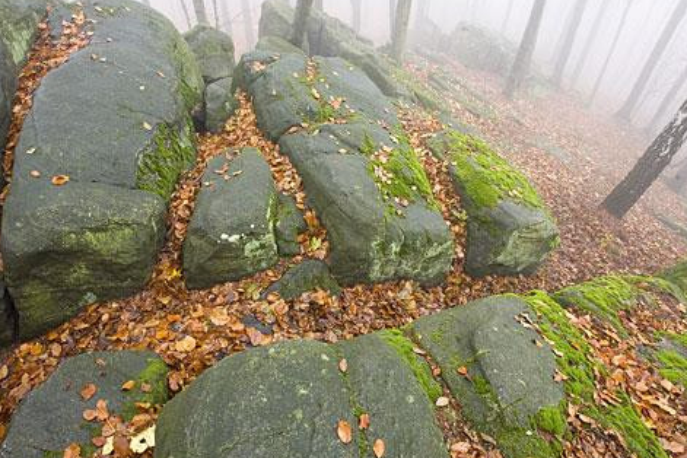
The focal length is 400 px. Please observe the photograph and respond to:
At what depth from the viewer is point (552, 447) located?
141 inches

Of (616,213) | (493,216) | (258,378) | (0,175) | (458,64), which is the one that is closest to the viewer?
(258,378)

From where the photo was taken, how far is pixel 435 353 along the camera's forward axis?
412 cm

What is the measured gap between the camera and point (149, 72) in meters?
6.49

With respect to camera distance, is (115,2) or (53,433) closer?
(53,433)

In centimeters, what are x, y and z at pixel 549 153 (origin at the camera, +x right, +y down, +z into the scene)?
(638, -234, 1275)

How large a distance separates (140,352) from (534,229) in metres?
5.82

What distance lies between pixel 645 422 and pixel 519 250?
2.87 meters

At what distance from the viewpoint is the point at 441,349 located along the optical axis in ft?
13.6

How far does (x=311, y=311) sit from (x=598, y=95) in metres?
33.7

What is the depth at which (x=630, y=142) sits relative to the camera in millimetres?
19425

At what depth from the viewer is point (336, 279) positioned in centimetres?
569

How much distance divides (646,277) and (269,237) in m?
5.92

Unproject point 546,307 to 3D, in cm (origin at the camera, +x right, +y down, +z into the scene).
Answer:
(240, 93, 488)

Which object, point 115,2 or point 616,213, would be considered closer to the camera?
point 115,2

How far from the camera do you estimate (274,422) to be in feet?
9.85

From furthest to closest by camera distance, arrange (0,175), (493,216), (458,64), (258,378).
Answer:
1. (458,64)
2. (493,216)
3. (0,175)
4. (258,378)

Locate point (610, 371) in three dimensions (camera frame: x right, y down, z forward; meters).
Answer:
(2.92, 1.56, 4.54)

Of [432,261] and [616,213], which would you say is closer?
[432,261]

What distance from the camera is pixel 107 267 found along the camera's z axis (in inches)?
189

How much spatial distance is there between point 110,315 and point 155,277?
696 millimetres

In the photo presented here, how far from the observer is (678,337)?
5.39m

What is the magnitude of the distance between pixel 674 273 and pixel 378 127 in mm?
5887
